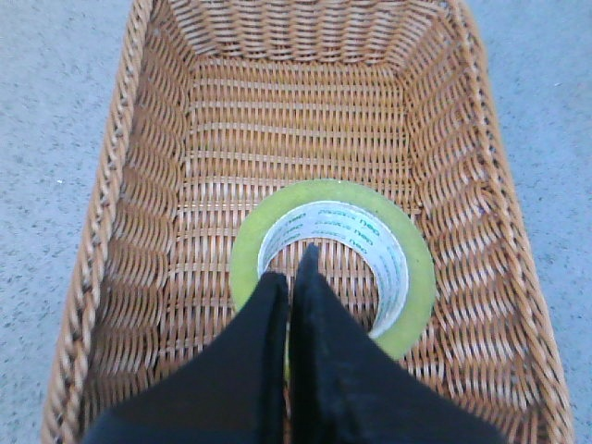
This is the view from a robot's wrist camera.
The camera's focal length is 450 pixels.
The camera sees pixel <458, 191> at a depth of 302 mm.
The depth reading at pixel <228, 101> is 363 mm.
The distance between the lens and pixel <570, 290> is 326 mm.
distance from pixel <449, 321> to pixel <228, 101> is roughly 229 mm
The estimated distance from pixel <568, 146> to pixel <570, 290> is 133 mm.
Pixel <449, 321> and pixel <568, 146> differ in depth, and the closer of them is pixel <449, 321>.
